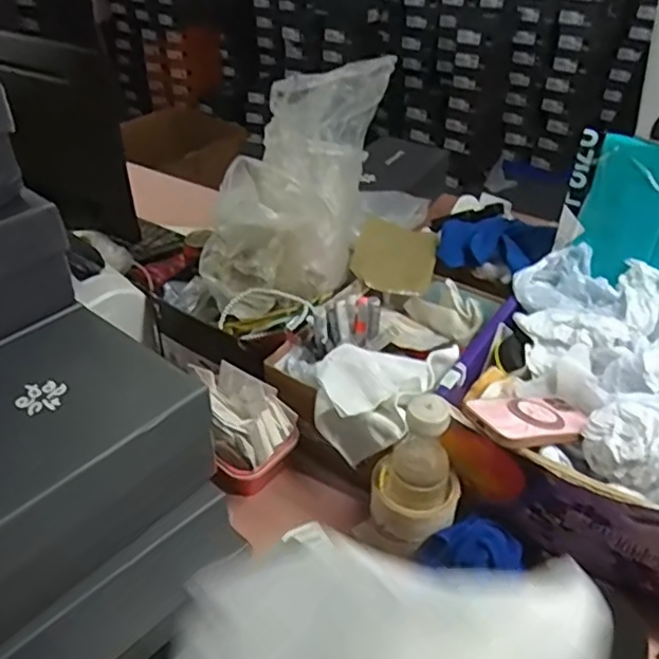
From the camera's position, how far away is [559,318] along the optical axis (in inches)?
28.68

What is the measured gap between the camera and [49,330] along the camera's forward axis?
20.50 inches

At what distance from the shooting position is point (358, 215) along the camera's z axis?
1021 mm

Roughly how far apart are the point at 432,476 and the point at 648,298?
33.3 centimetres

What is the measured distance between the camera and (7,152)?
44.7 cm

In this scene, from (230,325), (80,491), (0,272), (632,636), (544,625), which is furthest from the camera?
(230,325)

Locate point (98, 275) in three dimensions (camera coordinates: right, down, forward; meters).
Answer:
(-0.315, -0.074, 0.862)

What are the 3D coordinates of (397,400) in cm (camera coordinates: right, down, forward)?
(7.1, 7.5, 66.5)

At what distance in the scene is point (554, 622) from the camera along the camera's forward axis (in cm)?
29.5

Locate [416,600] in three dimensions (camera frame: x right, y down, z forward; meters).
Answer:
(0.037, 0.115, 0.269)

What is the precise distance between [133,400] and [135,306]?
17.81 inches

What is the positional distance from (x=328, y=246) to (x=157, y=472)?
469mm

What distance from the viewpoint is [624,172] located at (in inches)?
28.20

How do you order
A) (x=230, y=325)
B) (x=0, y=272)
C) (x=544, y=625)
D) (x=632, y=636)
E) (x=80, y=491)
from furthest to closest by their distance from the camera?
(x=230, y=325) → (x=632, y=636) → (x=0, y=272) → (x=80, y=491) → (x=544, y=625)

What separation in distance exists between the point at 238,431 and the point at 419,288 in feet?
1.112

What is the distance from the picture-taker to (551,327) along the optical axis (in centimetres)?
73.0

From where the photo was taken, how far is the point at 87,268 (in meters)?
0.854

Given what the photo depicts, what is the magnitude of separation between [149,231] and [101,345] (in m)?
0.706

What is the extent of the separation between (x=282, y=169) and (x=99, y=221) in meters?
0.423

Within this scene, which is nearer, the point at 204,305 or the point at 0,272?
the point at 0,272

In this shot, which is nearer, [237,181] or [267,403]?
[267,403]

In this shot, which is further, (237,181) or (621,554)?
(237,181)

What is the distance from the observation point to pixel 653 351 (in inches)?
25.14
